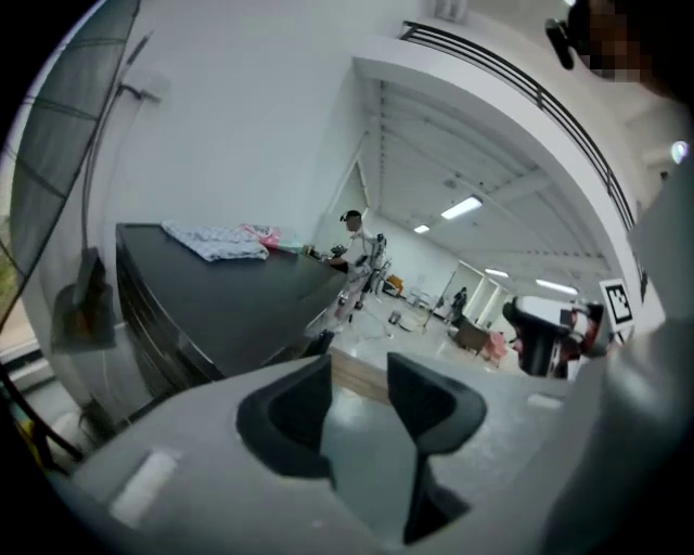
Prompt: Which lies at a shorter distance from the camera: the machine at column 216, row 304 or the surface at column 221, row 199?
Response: the machine at column 216, row 304

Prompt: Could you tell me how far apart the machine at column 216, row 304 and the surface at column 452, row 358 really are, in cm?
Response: 383.9 centimeters

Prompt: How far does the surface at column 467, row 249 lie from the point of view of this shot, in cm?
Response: 424.0 centimeters

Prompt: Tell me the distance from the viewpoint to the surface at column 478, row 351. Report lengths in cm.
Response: 349.5 centimeters

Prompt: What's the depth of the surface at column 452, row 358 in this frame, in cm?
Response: 283.1 centimeters

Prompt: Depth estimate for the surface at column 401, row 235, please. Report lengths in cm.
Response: 454.3 centimeters

